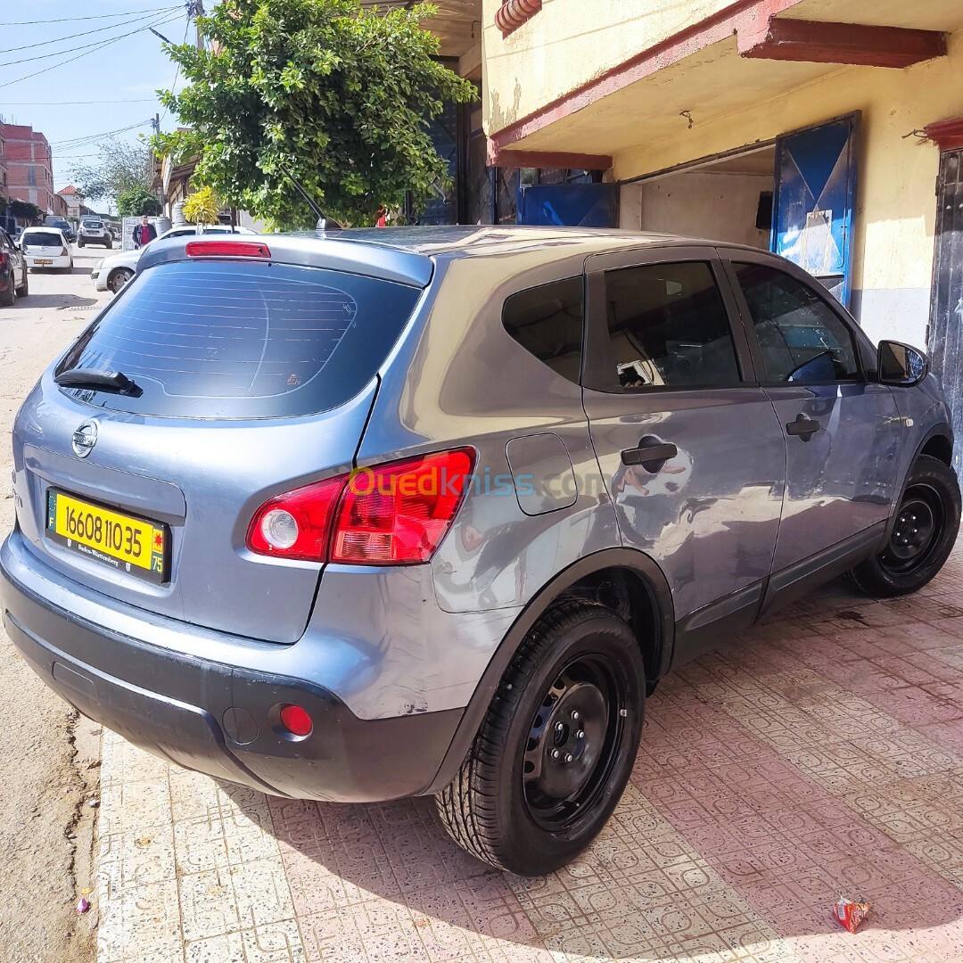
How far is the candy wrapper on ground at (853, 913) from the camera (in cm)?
235.0
